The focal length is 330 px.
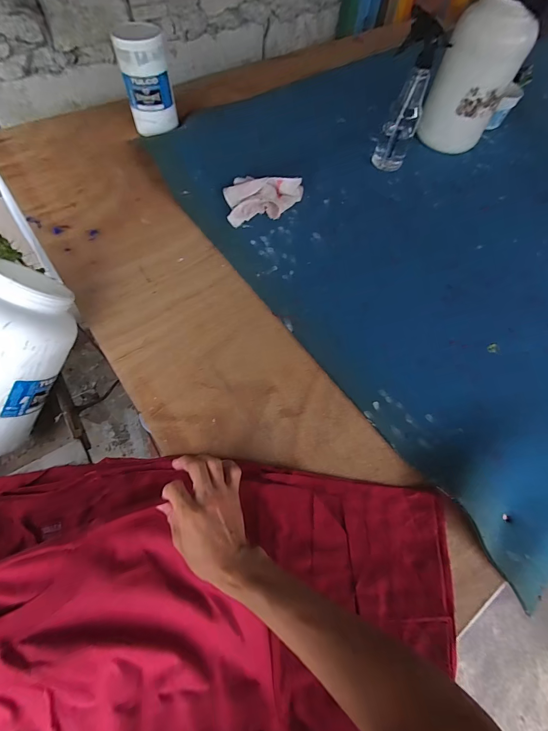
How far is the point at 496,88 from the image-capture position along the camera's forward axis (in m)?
0.668

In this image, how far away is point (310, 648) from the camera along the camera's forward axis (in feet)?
1.038

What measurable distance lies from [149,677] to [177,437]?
26.3cm

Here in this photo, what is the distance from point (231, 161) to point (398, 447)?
0.667 m

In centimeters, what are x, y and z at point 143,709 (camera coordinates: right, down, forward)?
(-14.2, 37.3, 35.7)

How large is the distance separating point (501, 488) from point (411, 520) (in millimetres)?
142

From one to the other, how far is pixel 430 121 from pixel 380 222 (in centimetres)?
31.3

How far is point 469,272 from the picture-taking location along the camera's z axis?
624mm

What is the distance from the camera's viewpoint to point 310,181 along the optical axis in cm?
71.7

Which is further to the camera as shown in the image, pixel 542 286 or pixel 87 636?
pixel 542 286

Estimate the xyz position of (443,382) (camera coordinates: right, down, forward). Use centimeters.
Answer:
(27.0, 2.8, 52.5)

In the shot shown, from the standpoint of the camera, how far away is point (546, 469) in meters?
0.474

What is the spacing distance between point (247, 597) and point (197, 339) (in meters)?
0.358

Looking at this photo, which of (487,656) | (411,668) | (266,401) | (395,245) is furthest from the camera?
(487,656)

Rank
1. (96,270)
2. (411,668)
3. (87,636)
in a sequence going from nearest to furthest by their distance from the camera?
(411,668) → (87,636) → (96,270)

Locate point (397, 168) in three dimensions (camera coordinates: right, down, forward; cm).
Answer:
(28.2, -45.0, 75.5)

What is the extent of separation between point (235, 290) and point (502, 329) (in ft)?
1.561

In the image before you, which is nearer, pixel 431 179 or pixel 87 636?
pixel 87 636

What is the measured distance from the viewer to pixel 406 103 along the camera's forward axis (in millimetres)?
648

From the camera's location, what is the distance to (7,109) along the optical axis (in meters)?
0.783

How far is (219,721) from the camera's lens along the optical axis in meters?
0.368

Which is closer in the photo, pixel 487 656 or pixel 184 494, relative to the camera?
pixel 184 494

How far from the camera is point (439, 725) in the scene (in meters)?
0.246
